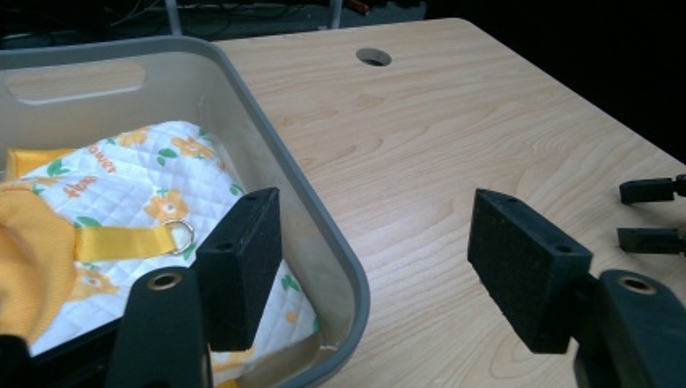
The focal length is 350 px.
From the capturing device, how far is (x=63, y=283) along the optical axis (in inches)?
6.80

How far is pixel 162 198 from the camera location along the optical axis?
0.241 m

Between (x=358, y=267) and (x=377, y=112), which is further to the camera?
(x=377, y=112)

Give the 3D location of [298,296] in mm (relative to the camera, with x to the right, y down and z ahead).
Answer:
(-27, 62, 212)

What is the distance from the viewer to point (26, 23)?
143.5cm

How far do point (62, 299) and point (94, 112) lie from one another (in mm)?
162

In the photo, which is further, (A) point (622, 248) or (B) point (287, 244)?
(A) point (622, 248)

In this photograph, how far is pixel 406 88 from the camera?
438 mm

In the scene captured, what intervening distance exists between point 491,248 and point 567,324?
2.4 cm

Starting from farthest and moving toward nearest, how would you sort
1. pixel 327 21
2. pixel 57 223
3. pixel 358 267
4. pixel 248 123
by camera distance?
pixel 327 21 → pixel 248 123 → pixel 57 223 → pixel 358 267

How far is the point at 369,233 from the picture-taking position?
286 mm

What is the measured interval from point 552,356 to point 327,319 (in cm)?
16.5

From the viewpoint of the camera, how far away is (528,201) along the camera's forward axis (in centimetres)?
33.9

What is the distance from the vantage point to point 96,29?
1.496 m

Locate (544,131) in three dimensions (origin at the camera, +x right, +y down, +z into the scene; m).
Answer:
(0.244, -0.076, 0.424)

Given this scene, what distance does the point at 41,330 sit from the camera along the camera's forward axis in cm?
16.0

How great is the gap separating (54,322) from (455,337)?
0.751 feet

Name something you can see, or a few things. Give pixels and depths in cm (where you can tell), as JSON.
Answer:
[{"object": "cloth", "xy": [146, 177], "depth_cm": 24.6}, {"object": "metal ring", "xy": [178, 236]}]
